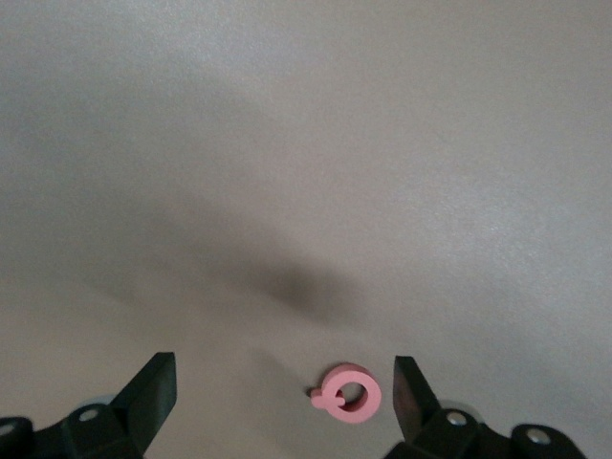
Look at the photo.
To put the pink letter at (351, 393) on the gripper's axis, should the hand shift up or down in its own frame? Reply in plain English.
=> In the gripper frame, the vertical direction toward the pink letter at (351, 393) is down.
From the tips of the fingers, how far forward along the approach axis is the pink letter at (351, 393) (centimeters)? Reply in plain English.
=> To be level with the pink letter at (351, 393), the gripper must still advance 4.8 cm.
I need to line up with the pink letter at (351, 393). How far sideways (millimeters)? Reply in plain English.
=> The left-right offset of the pink letter at (351, 393) with respect to the end effector is 35 mm to the right.
